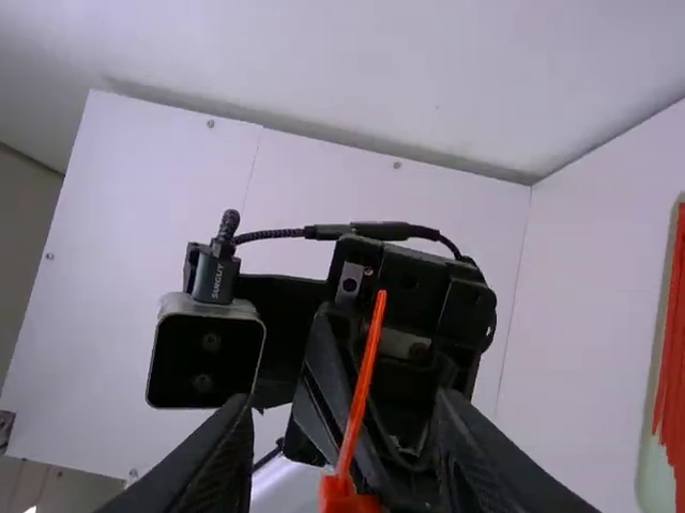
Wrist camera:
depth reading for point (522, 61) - 57.4 centimeters
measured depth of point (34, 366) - 82.2 centimeters
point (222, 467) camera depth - 7.2 centimeters
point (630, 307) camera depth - 54.2 centimeters
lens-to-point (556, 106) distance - 65.1 centimeters
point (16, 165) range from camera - 164.0 centimeters
